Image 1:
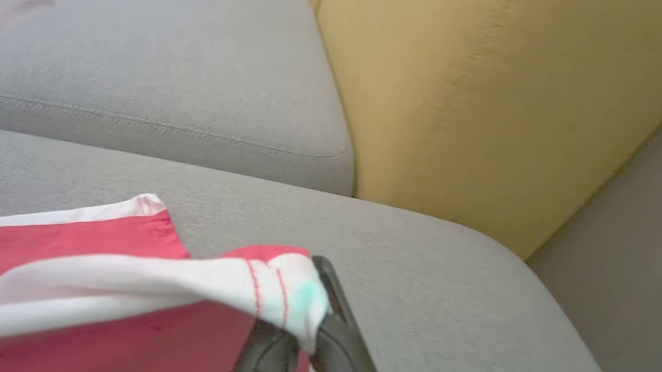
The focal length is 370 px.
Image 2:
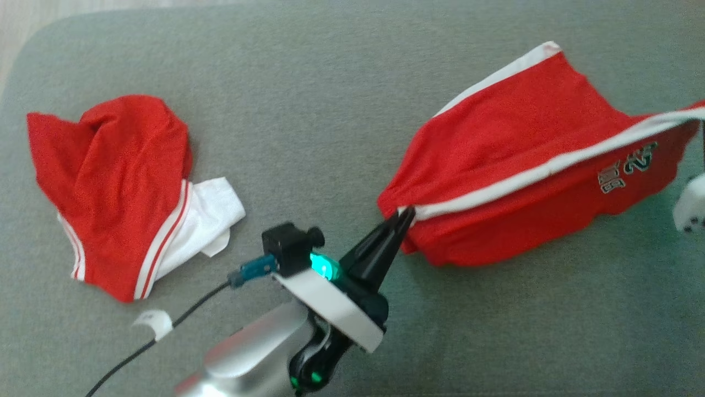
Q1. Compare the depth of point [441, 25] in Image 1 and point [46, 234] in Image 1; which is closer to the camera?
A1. point [46, 234] in Image 1

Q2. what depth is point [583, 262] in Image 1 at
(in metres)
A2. 0.548 m

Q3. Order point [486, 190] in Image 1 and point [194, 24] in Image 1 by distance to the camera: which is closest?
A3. point [486, 190] in Image 1

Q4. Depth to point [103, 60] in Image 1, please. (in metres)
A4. 0.495 m

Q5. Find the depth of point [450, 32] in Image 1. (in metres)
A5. 0.451 m

